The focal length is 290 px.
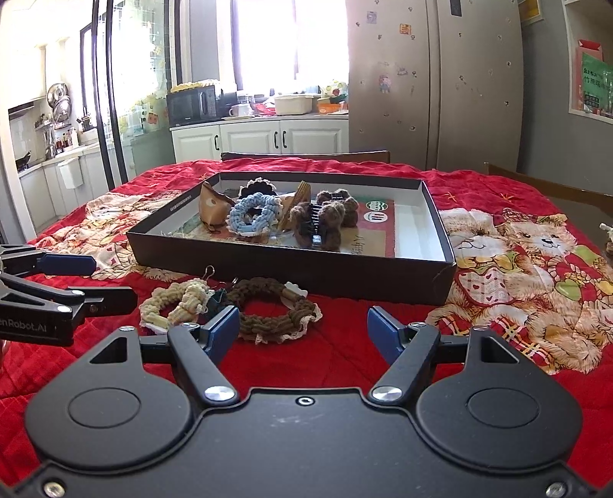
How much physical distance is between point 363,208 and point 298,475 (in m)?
0.352

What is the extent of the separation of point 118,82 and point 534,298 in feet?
7.520

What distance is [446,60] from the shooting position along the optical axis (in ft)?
3.335

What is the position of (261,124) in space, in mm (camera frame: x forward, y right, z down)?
(1756, -283, -769)

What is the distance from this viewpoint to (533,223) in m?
0.321

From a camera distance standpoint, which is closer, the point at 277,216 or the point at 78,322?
the point at 78,322

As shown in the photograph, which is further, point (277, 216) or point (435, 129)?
point (435, 129)

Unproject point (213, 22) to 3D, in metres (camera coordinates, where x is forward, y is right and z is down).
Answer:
(1.762, -0.756, -1.822)

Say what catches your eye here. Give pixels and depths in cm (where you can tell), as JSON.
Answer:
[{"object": "quilt", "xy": [517, 268], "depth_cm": 24.2}, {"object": "brown scrunchie", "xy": [303, 312], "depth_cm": 19.1}, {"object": "cream scrunchie", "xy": [180, 297]}]

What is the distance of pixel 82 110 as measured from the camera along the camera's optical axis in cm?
254.7

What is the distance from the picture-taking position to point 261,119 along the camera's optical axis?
1.741 meters

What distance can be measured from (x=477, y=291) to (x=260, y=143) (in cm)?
180.3

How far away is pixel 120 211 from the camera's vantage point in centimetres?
43.9

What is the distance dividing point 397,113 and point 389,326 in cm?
134.3

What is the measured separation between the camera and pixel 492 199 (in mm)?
394

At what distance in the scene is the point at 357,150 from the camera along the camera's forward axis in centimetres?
135.0

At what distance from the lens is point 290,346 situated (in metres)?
0.186

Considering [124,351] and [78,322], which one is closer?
[124,351]
